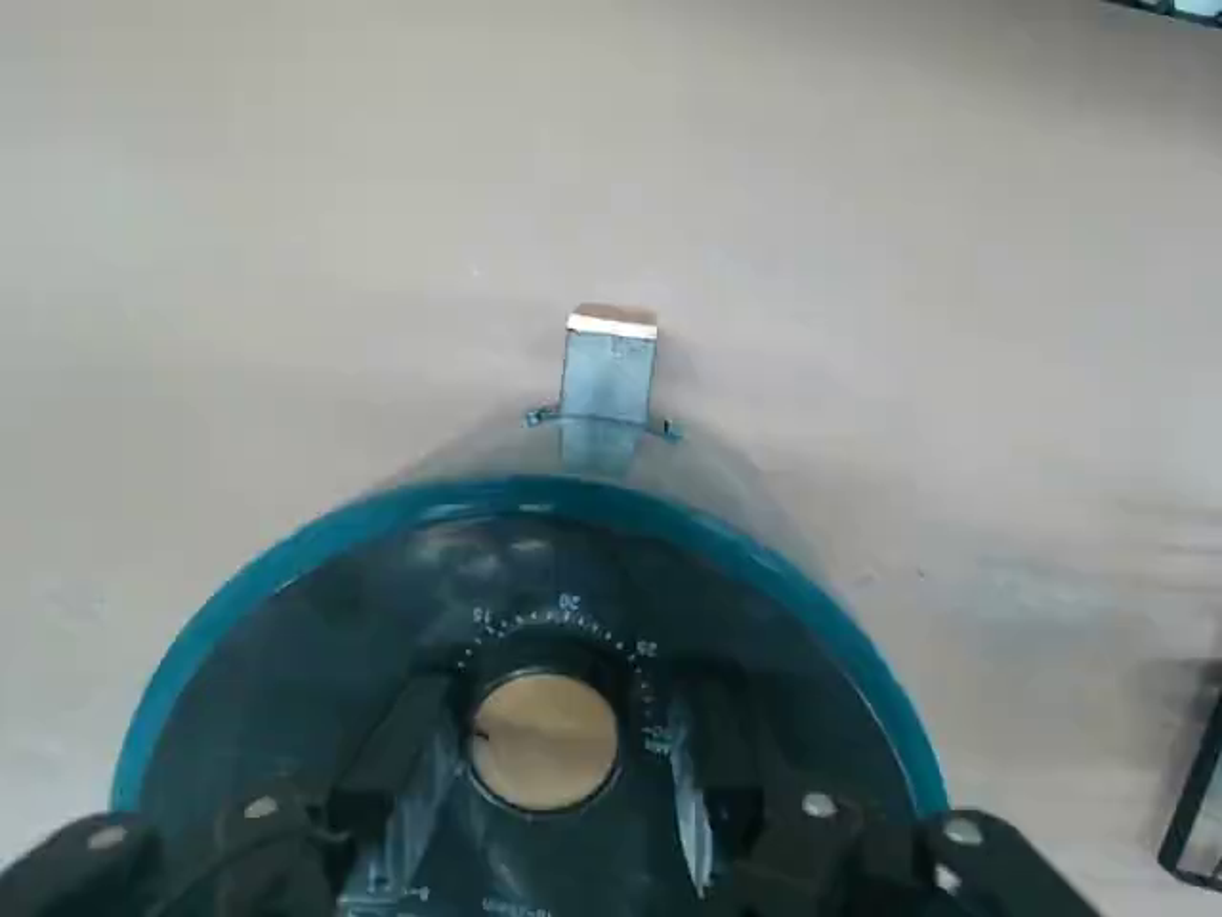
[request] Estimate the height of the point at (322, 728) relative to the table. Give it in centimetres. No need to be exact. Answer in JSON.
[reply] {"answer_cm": 26}
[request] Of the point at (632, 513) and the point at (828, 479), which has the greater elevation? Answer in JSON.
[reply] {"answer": "point at (632, 513)"}
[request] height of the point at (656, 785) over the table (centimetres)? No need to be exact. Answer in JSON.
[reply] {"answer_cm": 26}
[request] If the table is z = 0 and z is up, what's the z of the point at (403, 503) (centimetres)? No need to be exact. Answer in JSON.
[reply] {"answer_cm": 26}
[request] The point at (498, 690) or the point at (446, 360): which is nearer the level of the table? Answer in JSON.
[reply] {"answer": "point at (446, 360)"}
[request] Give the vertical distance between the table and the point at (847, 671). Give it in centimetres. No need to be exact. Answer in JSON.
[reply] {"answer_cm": 26}
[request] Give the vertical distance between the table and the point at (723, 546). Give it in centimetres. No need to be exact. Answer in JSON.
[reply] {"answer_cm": 26}
